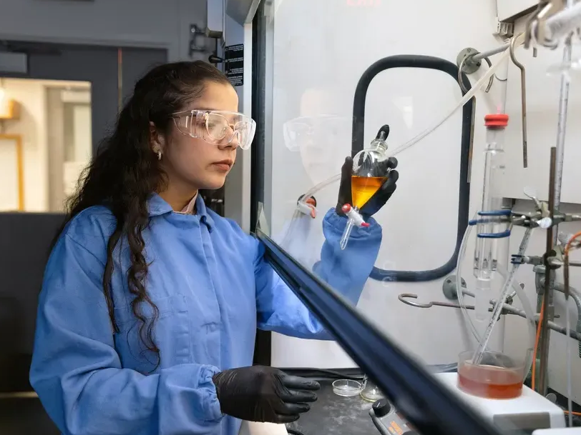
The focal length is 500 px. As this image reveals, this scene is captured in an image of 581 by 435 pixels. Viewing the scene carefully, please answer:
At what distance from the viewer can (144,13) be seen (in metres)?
2.65

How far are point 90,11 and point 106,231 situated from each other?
2.10m

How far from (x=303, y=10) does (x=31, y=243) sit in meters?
2.11

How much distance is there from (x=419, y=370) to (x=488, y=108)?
2.66 ft

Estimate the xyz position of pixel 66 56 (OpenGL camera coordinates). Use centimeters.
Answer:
(-119, 86, -267)

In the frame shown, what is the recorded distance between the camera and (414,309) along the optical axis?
3.93 feet

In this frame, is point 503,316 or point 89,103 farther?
point 89,103

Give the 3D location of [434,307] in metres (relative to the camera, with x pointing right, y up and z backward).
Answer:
(0.35, -0.22, -1.22)

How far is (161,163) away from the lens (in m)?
1.07

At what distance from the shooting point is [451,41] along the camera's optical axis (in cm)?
123

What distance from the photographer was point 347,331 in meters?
0.61

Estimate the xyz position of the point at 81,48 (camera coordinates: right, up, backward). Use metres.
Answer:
(-1.12, 0.90, -2.68)

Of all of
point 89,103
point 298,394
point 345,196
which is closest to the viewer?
point 298,394

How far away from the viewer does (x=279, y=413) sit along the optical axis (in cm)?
76

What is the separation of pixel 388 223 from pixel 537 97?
1.82 feet

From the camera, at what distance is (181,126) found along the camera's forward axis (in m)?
1.01

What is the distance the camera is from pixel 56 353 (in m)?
0.82

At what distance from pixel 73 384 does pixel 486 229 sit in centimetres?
77

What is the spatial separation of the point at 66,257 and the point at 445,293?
34.9 inches

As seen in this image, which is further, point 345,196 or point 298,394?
point 345,196

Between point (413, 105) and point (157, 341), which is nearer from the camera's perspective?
point (157, 341)

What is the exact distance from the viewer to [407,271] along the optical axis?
1.33 metres

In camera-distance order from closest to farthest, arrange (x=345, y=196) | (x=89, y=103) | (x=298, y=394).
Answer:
(x=298, y=394) → (x=345, y=196) → (x=89, y=103)
